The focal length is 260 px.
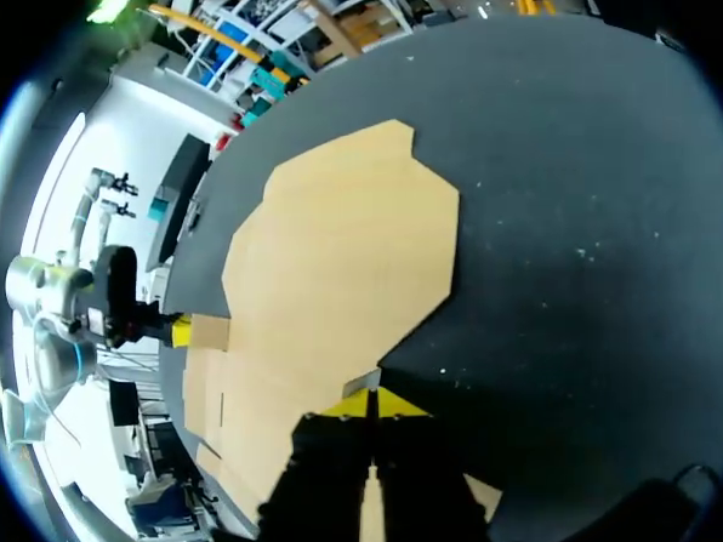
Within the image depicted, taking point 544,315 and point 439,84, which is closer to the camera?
point 544,315

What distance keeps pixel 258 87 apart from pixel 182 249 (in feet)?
9.786

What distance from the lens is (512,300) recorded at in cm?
10.2

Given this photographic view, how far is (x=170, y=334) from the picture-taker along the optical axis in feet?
0.670

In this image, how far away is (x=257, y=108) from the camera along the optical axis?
2.144 m

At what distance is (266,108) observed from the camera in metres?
2.208

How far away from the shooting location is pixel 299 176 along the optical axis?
24.4 cm

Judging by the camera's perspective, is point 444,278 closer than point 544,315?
No

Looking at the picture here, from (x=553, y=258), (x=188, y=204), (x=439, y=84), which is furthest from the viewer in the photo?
(x=188, y=204)

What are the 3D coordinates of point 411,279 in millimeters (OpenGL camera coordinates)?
(27, -4, -136)

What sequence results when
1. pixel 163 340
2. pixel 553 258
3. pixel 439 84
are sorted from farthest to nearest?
pixel 163 340
pixel 439 84
pixel 553 258

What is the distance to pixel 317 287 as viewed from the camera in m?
0.179

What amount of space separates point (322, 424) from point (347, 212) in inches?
5.72

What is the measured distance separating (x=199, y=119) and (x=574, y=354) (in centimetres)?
380.8

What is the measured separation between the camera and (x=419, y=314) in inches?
5.00

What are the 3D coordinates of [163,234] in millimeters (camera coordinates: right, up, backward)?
(-1067, 221, -1054)

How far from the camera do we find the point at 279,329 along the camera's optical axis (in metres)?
0.193

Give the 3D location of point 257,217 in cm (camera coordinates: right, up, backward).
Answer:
(-12.0, 6.3, -27.3)

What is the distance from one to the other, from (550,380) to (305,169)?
0.261 meters

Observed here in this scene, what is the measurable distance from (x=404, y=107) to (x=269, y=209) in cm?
17.2

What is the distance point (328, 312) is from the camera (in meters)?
0.166

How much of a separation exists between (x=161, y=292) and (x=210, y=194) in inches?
91.69

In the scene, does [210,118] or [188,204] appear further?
[210,118]
